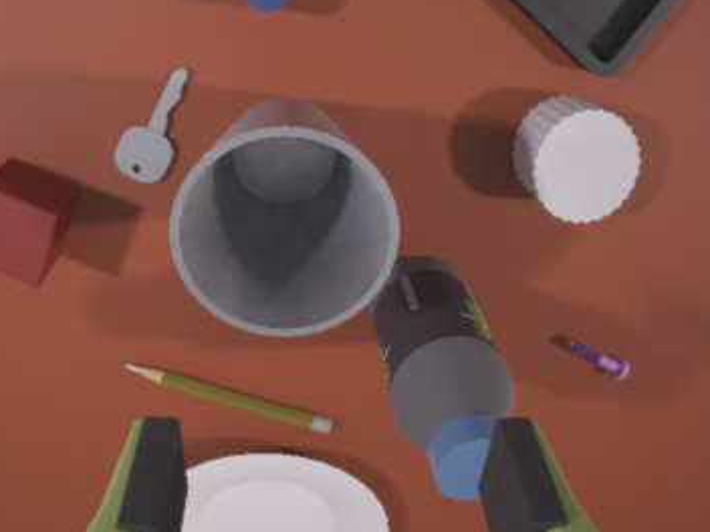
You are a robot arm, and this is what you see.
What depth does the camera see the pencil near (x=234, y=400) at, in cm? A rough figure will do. 34 cm.
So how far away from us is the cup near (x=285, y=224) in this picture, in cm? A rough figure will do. 28 cm.
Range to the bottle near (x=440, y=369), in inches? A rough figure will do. 9 in.
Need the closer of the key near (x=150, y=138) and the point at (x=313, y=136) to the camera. The point at (x=313, y=136).
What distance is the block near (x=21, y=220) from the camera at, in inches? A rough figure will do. 10 in.
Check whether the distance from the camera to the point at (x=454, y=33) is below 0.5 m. Yep.
